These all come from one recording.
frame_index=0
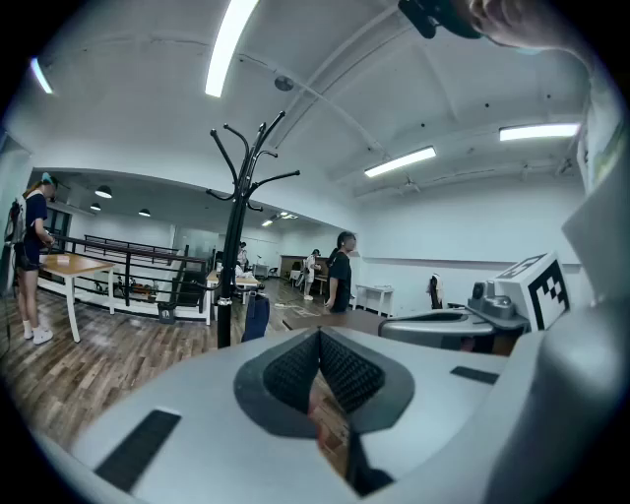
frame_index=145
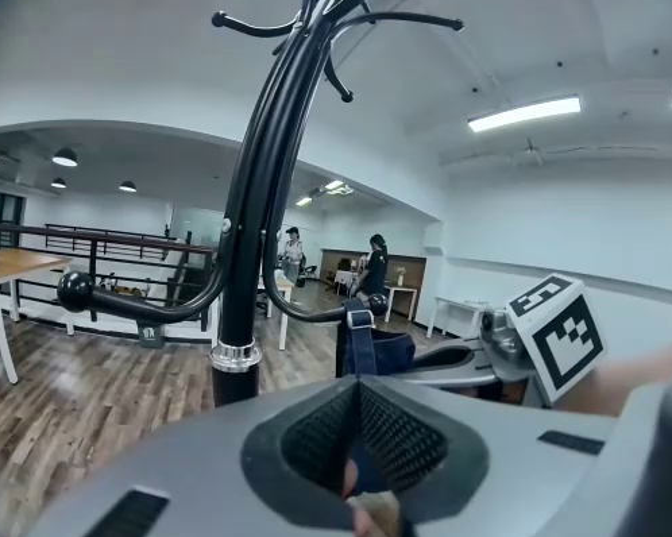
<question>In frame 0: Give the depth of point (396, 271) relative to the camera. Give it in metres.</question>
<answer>3.13 m.</answer>
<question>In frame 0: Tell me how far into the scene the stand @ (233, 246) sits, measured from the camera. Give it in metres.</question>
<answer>0.48 m.</answer>
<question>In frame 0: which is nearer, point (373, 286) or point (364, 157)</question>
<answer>Point (364, 157).</answer>
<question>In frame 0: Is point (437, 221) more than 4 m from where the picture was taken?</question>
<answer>No.</answer>
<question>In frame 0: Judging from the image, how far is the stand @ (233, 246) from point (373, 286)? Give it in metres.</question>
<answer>3.37 m.</answer>
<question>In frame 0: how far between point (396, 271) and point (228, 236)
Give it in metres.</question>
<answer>3.45 m.</answer>
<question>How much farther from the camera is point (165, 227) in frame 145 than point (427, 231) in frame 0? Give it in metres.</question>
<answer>1.82 m.</answer>
